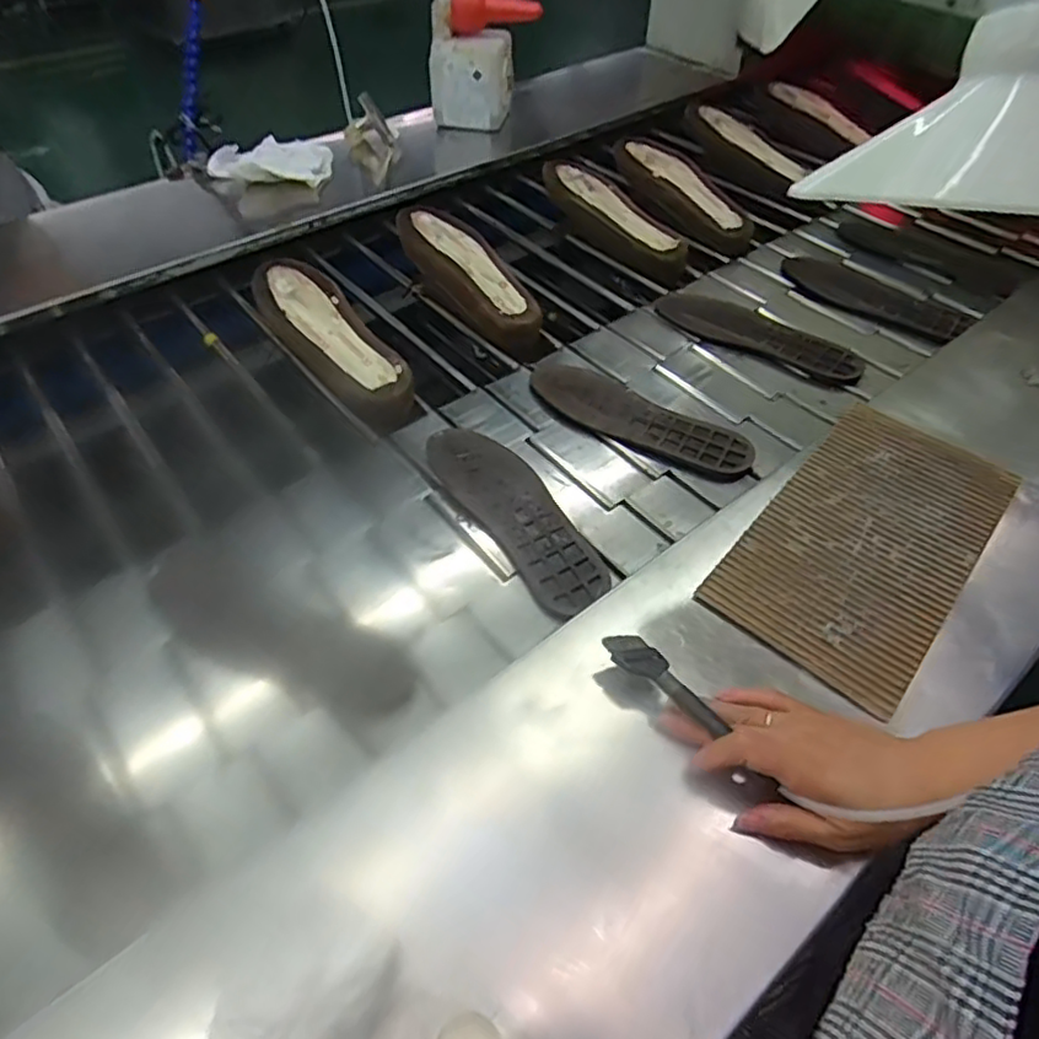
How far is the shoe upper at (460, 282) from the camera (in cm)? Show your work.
Edge pixels: (407, 208), (533, 352)
Physical span ≈ 23.8 cm
Span in pixels = √((533 − 407)² + (352 − 208)²) = 191 px
Focal length ≈ 690 px
Depth = focal length × physical span / span in pixels = 690 × 23.8 / 191 = 86.0 cm
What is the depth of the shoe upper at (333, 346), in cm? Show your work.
Edge pixels: (259, 266), (410, 418)
Physical span ≈ 24.0 cm
Span in pixels = √((410 − 259)² + (418 − 266)²) = 214 px
Depth = focal length × physical span / span in pixels = 690 × 24.0 / 214 = 77.4 cm
